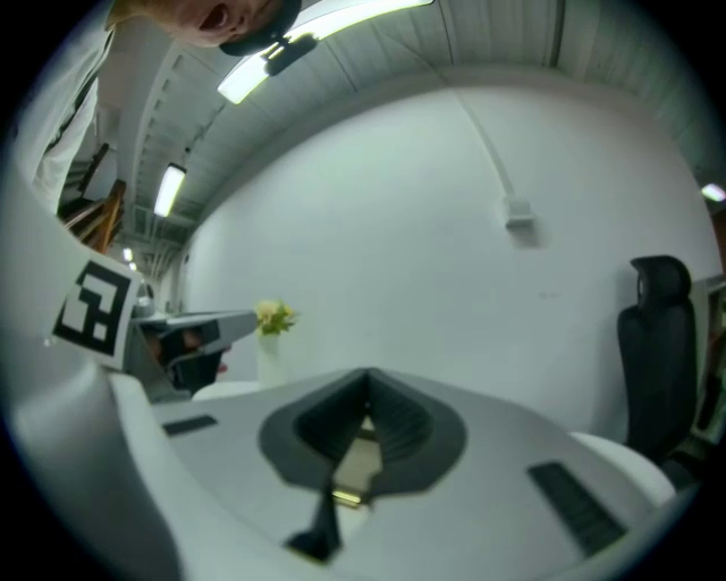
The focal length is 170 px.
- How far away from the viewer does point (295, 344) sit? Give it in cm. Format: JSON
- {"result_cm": 73.1}
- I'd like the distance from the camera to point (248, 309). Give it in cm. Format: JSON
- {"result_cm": 94.1}
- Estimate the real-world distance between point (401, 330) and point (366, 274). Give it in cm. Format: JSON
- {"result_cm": 23.4}
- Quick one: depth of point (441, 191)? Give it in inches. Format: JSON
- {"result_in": 21.1}
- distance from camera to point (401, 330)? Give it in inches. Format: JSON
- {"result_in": 21.3}
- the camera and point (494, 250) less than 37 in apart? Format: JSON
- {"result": true}
